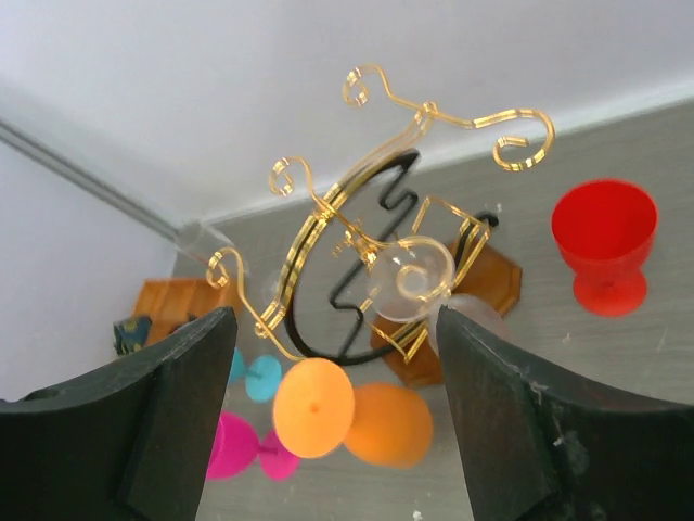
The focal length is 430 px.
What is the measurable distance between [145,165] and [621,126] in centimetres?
80.6

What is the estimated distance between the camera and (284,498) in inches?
23.19

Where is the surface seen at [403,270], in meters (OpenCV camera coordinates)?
(0.047, 0.004, 0.322)

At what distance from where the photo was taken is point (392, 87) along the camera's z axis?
607mm

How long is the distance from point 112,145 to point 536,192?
0.733 metres

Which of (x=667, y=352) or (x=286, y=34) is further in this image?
(x=286, y=34)

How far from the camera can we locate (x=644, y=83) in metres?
0.559

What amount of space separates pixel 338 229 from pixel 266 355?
24.9cm

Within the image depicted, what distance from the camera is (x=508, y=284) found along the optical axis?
1.775 ft

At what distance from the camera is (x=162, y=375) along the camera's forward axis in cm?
8.9

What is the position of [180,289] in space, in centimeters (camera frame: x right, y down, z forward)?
(-32.8, 4.9, 86.9)

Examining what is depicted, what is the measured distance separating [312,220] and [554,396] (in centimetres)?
31.1

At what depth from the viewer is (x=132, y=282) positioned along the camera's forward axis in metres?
0.928

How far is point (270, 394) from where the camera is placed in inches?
26.47

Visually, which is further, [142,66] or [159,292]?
[159,292]

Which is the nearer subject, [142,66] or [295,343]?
[295,343]

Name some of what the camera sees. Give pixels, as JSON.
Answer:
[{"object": "clear glass", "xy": [411, 280]}, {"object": "rack", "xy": [326, 232]}, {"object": "orange glass", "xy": [316, 407]}]

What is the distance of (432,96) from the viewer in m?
0.614
